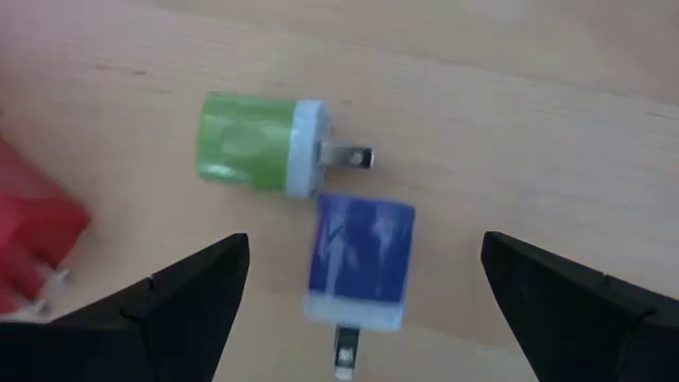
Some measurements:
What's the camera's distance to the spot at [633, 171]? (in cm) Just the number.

11.4

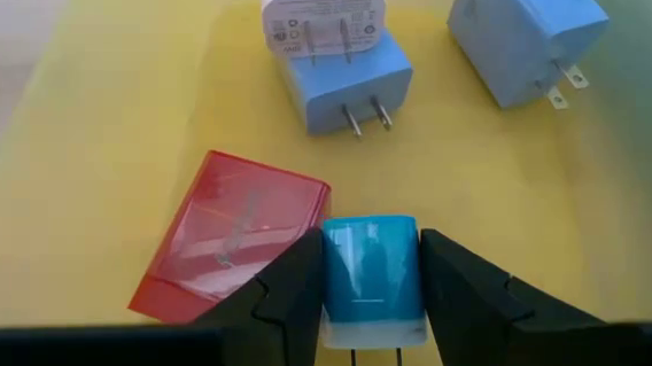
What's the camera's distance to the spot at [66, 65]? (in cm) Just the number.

17.5

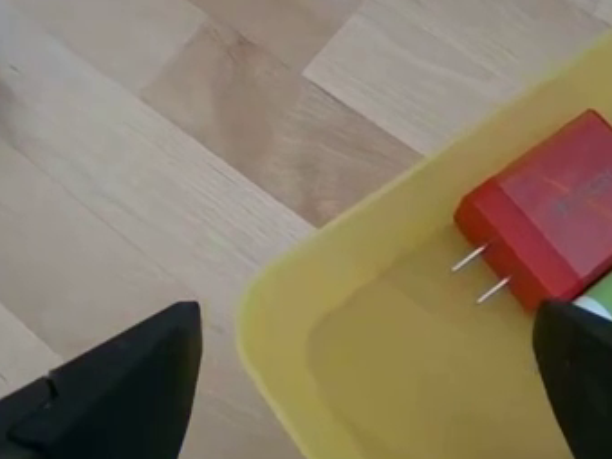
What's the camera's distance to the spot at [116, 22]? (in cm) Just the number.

25.1

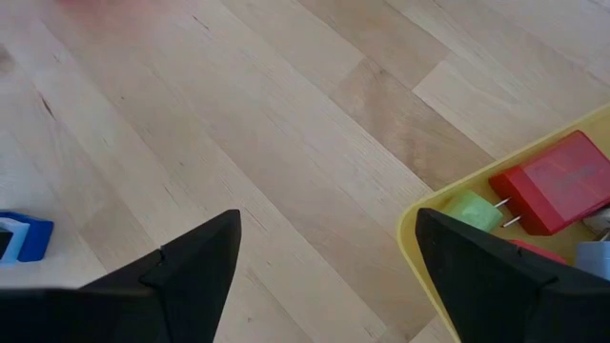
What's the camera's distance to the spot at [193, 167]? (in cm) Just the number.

26.2

